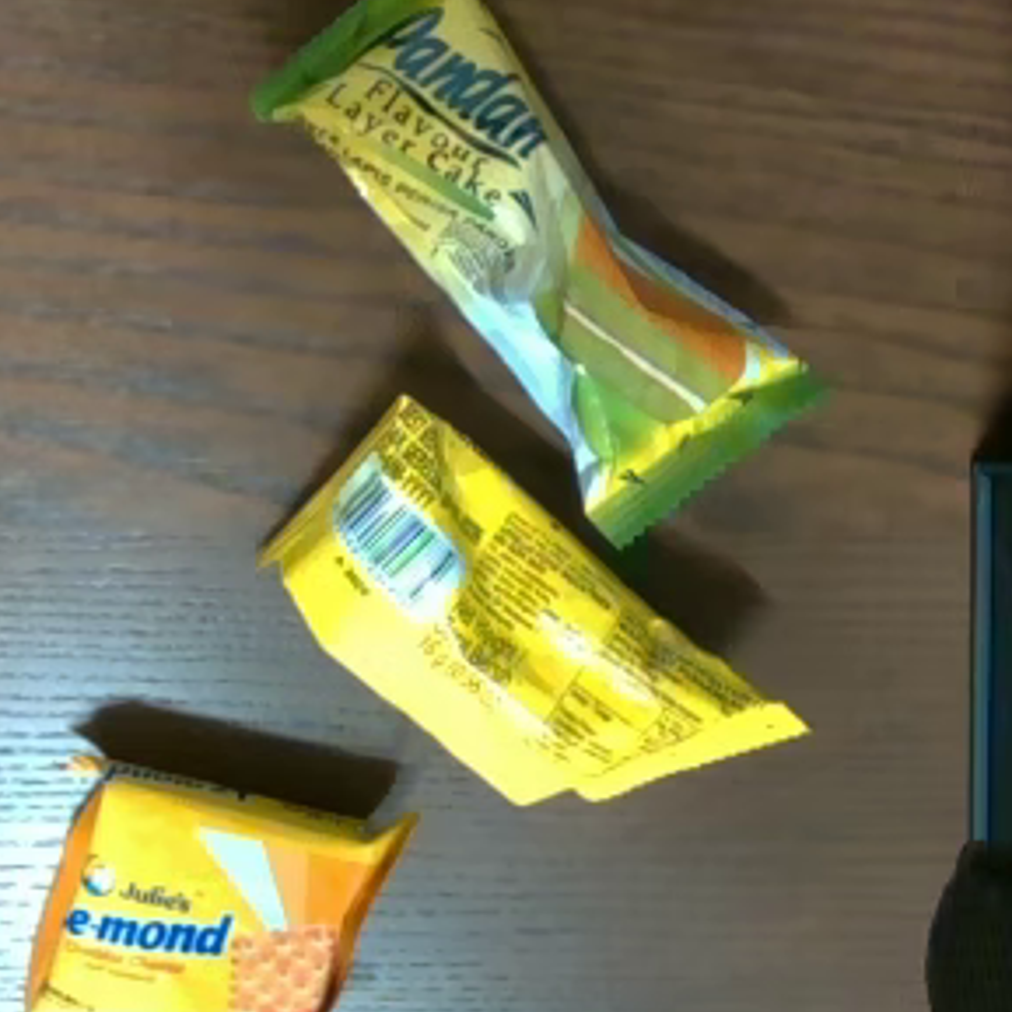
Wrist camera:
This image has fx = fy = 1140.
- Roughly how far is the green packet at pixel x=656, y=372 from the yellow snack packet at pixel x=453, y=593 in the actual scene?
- Somewhere around 58 millimeters.
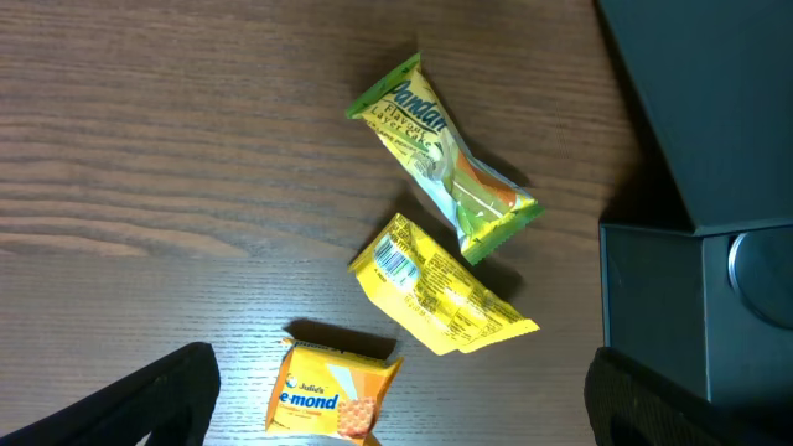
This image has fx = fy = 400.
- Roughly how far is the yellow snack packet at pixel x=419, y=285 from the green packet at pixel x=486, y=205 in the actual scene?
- Somewhere around 59 millimeters.
